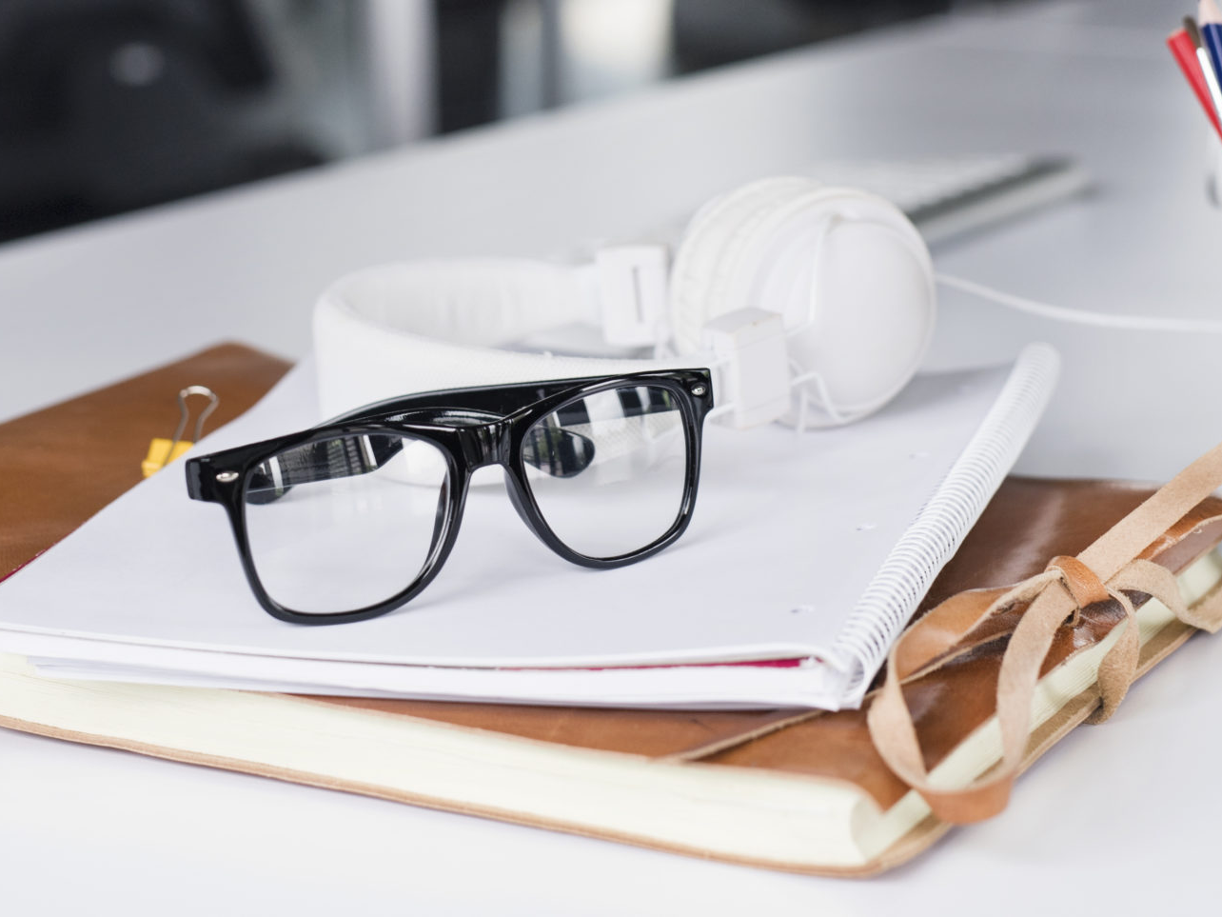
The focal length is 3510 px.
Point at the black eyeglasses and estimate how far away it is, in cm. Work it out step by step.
Position in the image: (422, 462)
Opposite edges: (232, 530), (695, 438)
Span in the image = √((695 − 232)² + (530 − 438)²) = 472 px
True span ≈ 12.1 cm
Distance = focal length × true span ÷ span in the image = 3510 × 12.1 ÷ 472 = 90.0 cm
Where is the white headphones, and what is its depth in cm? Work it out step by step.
Position in the image: (710, 306)
Opposite edges: (320, 335), (929, 291)
Span in the image = √((929 − 320)² + (335 − 291)²) = 611 px
True span ≈ 17.2 cm
Distance = focal length × true span ÷ span in the image = 3510 × 17.2 ÷ 611 = 98.8 cm
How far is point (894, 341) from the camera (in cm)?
98.5
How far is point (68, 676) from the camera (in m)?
0.873
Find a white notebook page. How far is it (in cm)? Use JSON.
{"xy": [539, 604], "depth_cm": 86.7}
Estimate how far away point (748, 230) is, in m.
0.992
